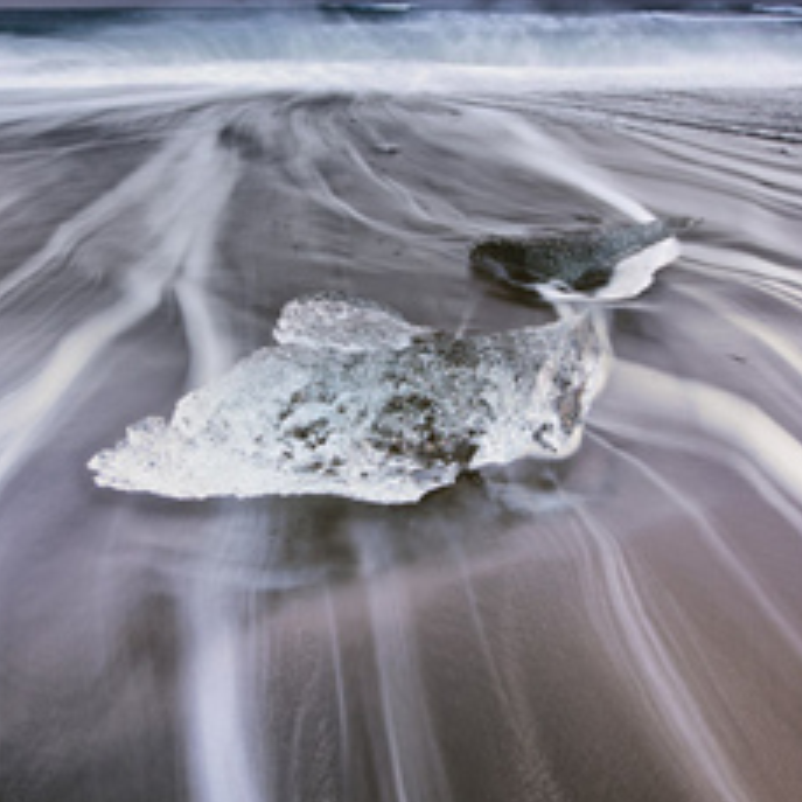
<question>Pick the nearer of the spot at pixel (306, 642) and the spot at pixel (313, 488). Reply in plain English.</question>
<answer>Looks like the spot at pixel (306, 642).</answer>
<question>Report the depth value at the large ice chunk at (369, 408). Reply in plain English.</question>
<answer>Approximately 1.43 m.</answer>
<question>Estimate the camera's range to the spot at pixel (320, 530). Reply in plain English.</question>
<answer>Looks like 1.33 m.</answer>
